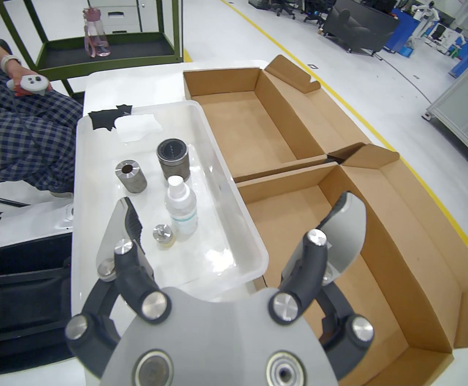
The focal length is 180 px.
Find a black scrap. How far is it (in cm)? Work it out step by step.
Position in the image: (106, 117)
Endpoints: (92, 123), (130, 114)
Size in the image = sqrt((130 - 92)^2 + (123 - 114)^2) = 39 px
Physical size: about 6.2 cm
Distance = focal length * physical size / size in the image = 180 * 6.2 / 39 = 28.6 cm
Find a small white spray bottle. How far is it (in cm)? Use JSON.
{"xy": [181, 206], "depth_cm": 20.9}
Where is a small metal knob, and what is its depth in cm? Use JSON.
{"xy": [162, 234], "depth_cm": 25.0}
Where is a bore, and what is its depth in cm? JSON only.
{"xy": [128, 169], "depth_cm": 29.5}
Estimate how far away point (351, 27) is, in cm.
250.9
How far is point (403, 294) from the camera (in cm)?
24.0
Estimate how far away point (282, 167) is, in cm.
30.2
